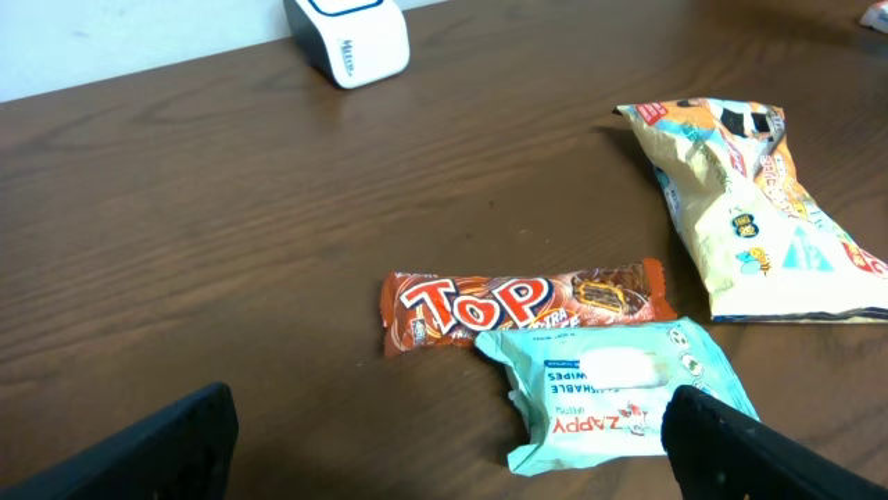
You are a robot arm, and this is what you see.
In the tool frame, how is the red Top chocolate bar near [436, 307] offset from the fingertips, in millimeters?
5 mm left; 70 mm down; 146 mm forward
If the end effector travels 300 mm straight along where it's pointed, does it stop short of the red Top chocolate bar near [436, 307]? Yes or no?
No
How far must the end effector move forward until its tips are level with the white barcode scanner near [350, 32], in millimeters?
387 mm
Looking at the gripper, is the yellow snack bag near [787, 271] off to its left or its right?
Right
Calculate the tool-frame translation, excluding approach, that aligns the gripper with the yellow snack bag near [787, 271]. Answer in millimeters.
186 mm right; 45 mm down
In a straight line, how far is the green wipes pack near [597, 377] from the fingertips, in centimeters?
13.7 cm
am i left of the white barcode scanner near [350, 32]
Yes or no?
No
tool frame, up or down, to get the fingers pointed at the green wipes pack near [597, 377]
Down
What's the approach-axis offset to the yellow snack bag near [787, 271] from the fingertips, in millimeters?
143 mm
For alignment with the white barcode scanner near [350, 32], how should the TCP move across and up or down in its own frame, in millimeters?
89 mm left; 71 mm up
